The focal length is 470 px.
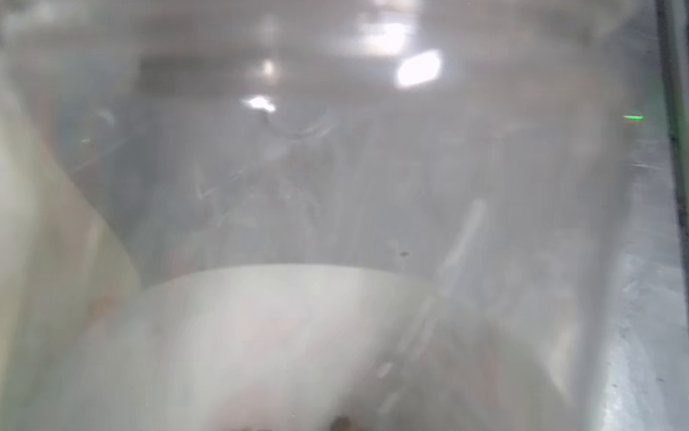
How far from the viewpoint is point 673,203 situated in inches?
13.62

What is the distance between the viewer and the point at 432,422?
23.0 cm

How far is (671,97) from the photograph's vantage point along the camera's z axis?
0.391 m

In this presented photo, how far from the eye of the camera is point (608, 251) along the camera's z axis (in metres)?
0.308

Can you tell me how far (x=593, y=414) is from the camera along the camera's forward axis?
10.75 inches

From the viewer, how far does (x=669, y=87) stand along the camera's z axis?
394mm

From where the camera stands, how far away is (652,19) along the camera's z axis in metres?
0.431

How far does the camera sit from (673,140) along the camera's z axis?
0.371 meters

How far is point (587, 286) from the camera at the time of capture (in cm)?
29.4
